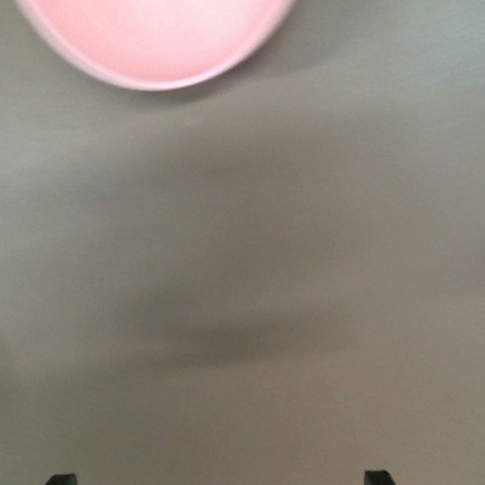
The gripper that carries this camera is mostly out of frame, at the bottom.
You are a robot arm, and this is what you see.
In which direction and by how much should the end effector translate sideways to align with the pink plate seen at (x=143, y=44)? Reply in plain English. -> Just about 0.046 m left.
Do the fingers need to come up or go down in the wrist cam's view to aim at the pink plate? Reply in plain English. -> Go up to aim at the pink plate.
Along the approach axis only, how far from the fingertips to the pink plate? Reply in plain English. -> I'd say 0.106 m.
